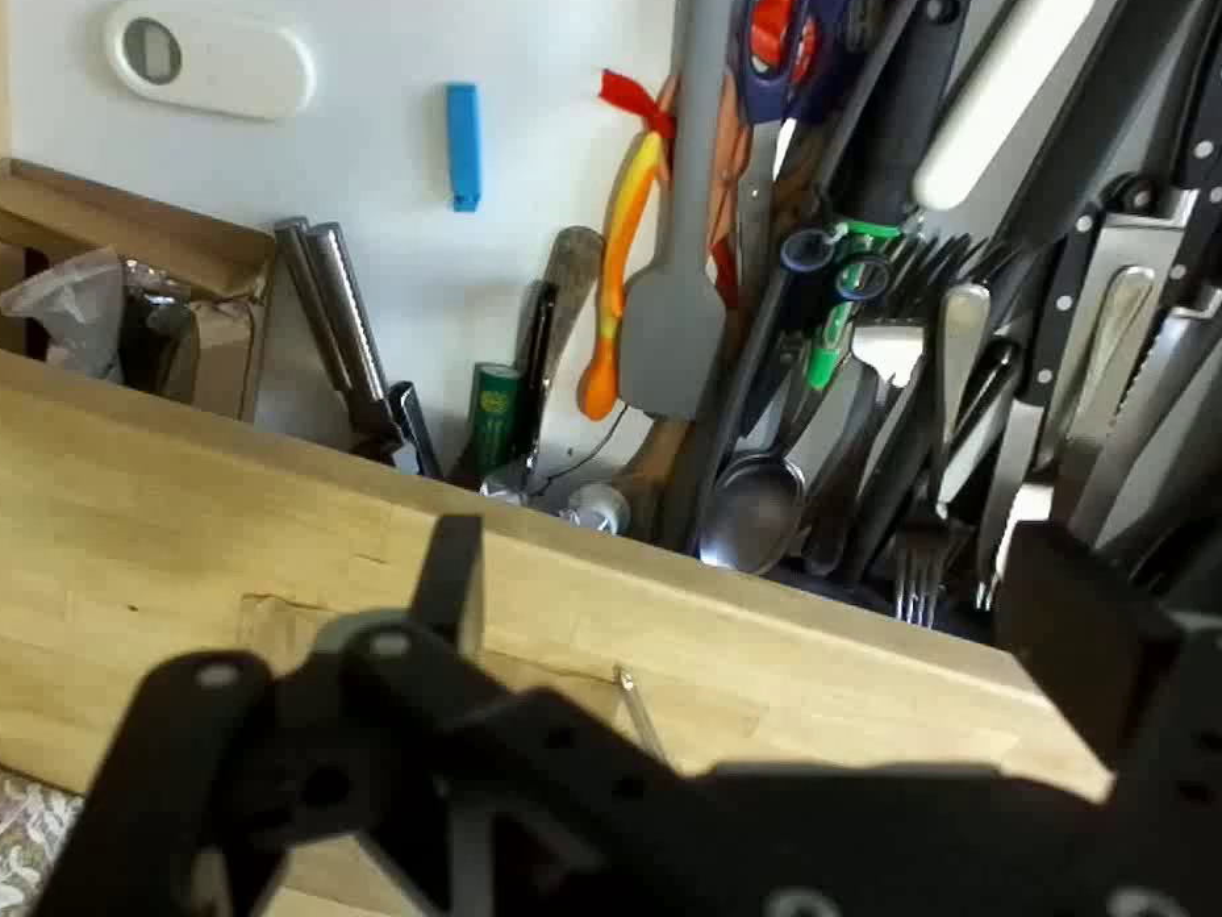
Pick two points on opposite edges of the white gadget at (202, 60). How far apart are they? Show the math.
True size ≈ 10.7 cm
Edges: (103, 43), (316, 81)
Size in pixels = √((316 − 103)² + (81 − 43)²) = 216 px
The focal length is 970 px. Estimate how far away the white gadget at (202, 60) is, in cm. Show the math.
Depth = focal length × true size / size in pixels = 970 × 10.7 / 216 = 48.1 cm
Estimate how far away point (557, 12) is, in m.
0.453
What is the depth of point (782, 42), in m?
0.442
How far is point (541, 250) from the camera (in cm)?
51.5
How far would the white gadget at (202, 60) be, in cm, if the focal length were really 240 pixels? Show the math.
Depth = focal length × true size / size in pixels = 240 × 10.7 / 216 = 11.9 cm
